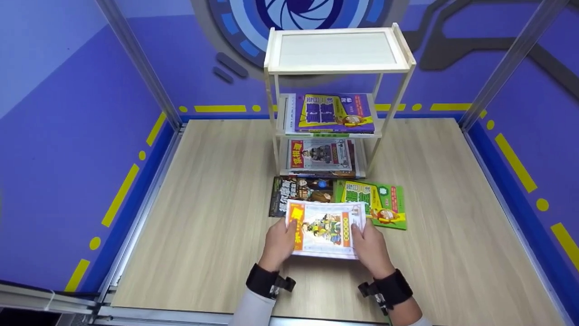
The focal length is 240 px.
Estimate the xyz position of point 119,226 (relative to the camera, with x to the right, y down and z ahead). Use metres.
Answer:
(-0.533, 0.218, 0.767)

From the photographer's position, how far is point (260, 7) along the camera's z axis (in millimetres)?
691

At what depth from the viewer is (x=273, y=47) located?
1.835ft

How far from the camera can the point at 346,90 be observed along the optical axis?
33.65 inches

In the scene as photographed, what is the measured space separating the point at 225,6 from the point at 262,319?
82.4 centimetres

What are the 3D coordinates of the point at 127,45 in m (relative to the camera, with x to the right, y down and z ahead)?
(-0.511, -0.366, 0.771)

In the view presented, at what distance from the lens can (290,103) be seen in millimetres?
721

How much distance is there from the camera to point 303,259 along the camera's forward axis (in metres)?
0.673

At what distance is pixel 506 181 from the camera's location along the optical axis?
2.566 feet

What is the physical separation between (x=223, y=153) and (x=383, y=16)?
2.280ft

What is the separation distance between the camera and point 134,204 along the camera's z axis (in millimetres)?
827

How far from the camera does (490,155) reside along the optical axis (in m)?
0.855

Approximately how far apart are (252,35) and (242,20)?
52mm

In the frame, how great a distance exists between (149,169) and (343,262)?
76.1 centimetres

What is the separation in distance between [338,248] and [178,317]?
448 millimetres

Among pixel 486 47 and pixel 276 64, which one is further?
pixel 486 47

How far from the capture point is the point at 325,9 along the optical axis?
0.688 meters

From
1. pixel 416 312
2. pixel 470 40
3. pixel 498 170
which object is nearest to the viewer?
pixel 416 312

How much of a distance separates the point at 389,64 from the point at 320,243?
44.2 centimetres

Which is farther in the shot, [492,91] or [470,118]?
[470,118]

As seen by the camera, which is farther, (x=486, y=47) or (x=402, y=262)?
(x=486, y=47)

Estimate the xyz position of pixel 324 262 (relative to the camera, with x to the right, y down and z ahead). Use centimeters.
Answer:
(10.6, 29.0, 66.6)

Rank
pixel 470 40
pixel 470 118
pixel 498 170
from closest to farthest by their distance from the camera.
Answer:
1. pixel 470 40
2. pixel 498 170
3. pixel 470 118
